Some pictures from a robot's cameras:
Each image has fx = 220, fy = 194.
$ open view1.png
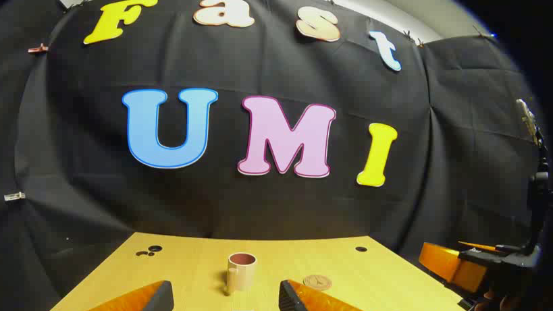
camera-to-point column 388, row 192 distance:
35.6 inches.
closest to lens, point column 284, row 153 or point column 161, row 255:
Point column 161, row 255.
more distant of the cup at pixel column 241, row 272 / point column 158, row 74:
Point column 158, row 74.
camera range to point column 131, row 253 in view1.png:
19.5 inches.
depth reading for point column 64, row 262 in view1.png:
15.9 inches.
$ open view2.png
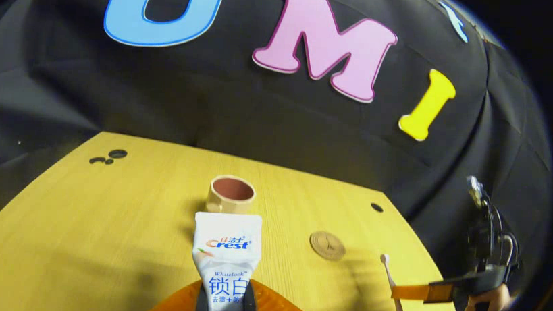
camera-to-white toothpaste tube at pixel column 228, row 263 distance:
4.5 inches.
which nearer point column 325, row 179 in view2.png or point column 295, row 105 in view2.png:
Point column 295, row 105 in view2.png.
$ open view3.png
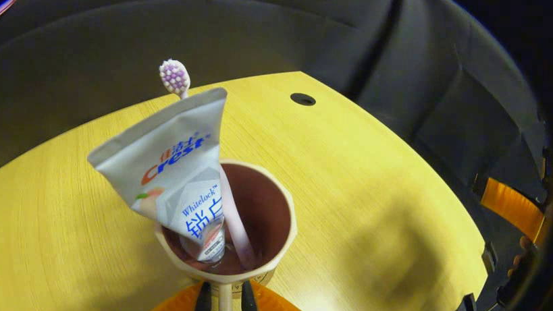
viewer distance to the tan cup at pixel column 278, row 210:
5.3 inches.
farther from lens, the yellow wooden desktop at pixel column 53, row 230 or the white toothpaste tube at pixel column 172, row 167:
The yellow wooden desktop.
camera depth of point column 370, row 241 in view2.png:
19.1 inches.
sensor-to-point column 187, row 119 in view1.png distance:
26.9 inches.
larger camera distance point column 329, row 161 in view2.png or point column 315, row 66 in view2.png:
Point column 329, row 161 in view2.png.
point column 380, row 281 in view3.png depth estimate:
8.3 inches.
